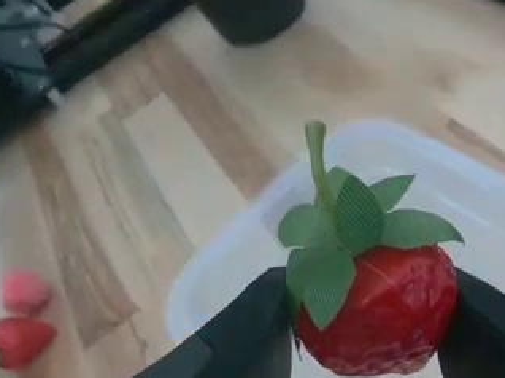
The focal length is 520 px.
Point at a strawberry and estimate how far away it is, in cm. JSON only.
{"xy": [372, 291], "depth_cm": 8.6}
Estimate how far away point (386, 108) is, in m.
0.343
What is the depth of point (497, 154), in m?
0.292
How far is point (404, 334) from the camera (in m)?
0.086
